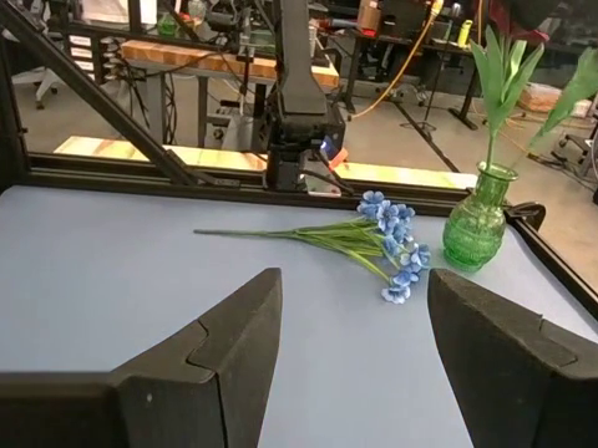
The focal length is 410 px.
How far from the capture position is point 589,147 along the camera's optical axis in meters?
3.332

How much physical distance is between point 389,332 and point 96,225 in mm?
361

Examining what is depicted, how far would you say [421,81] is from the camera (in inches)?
176.05

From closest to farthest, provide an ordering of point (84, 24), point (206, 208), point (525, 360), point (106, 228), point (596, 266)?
1. point (525, 360)
2. point (106, 228)
3. point (206, 208)
4. point (84, 24)
5. point (596, 266)

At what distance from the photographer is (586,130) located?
428.8 centimetres

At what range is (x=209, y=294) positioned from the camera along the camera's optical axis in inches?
16.63

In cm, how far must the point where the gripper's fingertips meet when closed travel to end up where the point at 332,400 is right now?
25.7

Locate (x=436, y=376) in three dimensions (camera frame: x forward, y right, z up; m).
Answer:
(0.363, 0.126, -0.139)

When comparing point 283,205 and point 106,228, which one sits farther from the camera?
point 283,205

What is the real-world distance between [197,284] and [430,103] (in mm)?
4466

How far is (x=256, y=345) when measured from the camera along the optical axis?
78mm

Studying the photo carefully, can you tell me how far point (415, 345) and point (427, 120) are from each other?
418.0 centimetres

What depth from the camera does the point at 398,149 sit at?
3.314 meters

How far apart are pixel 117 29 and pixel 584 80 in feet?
5.228

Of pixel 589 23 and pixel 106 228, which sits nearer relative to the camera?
pixel 589 23

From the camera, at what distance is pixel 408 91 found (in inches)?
179.11

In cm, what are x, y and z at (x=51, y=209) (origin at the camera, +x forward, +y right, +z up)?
(51.6, -30.3, 1.8)

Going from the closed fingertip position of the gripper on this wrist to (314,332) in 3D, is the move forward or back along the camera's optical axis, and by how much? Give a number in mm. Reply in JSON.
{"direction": "forward", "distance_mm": 284}

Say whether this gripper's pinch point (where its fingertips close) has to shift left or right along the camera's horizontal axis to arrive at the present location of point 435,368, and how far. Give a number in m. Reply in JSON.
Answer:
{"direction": "right", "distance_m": 0.110}

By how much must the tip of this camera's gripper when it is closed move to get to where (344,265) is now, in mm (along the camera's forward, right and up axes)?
(382, 38, -33)

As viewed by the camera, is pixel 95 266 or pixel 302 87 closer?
pixel 95 266

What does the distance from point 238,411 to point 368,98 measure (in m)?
4.720

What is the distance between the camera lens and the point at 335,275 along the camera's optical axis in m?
0.472

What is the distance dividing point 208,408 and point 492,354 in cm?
5.2

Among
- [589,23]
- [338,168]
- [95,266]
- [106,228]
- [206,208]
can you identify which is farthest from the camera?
[338,168]

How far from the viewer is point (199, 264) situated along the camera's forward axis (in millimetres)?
460

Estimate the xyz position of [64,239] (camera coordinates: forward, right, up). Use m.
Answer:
(0.471, -0.262, -0.017)
